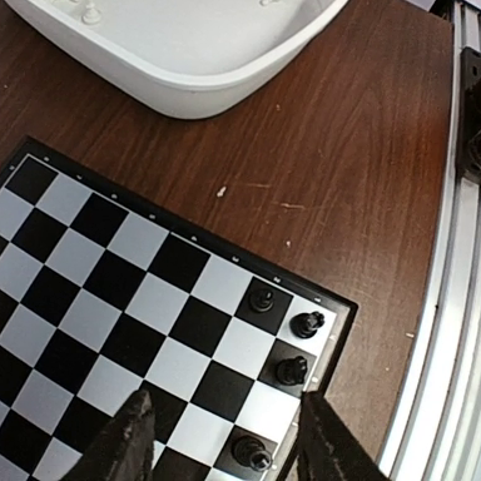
1. With 20cm more along my pointing direction, would I still be short of the board at (74, 296)?
A) No
B) Yes
A
2. Give the along-axis distance from the fingertip plane to the small black pawn at (305, 325).
A) 13.7cm
B) 7.2cm
A
3. Tell me the sideways distance I'd have to cover to line up with the board at (74, 296).
A) left by 9.9cm
B) right by 9.9cm
A
